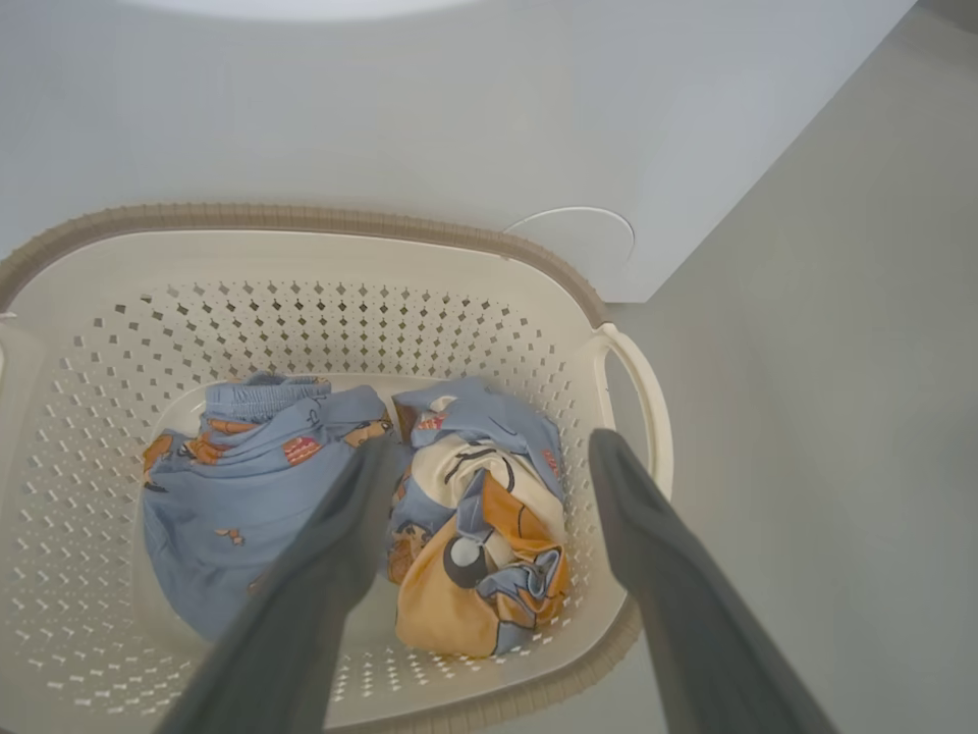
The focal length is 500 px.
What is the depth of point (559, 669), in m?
0.207
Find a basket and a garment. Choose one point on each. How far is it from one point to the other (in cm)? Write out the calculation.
Basket: at (161, 299), depth ≈ 26.6 cm
Garment: at (237, 480), depth ≈ 25.2 cm
Difference across the image ≈ 10.9 cm
Depth difference = 26.6 − 25.2 = 1.4 cm
Distance = √(difference across the image² + depth difference²) = √(10.9² + 1.4²) = 11.0 cm
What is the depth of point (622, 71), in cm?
22.6
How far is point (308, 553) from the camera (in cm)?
7.5
